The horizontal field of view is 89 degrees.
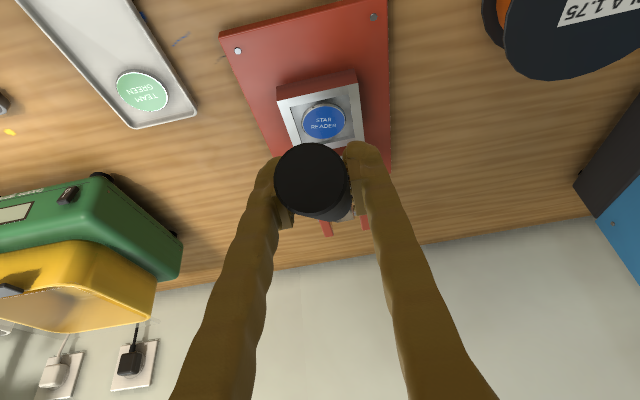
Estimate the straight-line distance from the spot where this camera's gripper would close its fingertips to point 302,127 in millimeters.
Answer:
188

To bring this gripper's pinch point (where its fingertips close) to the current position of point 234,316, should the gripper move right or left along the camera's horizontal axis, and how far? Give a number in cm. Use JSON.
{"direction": "left", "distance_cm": 2.2}

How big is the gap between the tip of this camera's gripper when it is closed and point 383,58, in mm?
201

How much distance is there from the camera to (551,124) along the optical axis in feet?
1.42

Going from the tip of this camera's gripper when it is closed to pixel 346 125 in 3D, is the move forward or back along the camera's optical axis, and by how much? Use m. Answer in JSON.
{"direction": "forward", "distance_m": 0.185}

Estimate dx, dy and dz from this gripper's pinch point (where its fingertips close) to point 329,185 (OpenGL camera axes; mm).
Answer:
(3, -9, 53)

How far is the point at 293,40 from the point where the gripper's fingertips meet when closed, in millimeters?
180

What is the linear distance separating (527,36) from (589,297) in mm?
531

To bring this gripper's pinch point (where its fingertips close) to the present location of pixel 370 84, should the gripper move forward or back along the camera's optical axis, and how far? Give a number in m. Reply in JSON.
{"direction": "forward", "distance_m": 0.168}

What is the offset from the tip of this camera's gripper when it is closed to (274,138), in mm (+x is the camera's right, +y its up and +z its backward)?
(-54, 59, -216)

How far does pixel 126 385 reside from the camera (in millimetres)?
639

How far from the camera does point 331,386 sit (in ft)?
1.90

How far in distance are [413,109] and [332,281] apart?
0.42 metres

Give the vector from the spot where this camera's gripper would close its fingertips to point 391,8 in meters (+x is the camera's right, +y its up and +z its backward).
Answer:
(0.064, 0.157, -0.120)

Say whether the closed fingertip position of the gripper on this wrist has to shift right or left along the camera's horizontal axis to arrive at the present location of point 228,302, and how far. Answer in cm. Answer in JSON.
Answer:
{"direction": "left", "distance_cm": 2.5}

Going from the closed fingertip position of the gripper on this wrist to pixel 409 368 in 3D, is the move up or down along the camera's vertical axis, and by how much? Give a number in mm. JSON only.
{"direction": "down", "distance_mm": 46}

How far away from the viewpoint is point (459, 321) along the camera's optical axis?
598mm

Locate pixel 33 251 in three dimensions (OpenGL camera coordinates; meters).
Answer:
(-0.343, -0.062, -0.392)

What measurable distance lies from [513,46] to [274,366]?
0.61 m

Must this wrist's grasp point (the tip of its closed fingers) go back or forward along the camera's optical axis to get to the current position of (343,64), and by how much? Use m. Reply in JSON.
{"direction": "forward", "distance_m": 0.147}
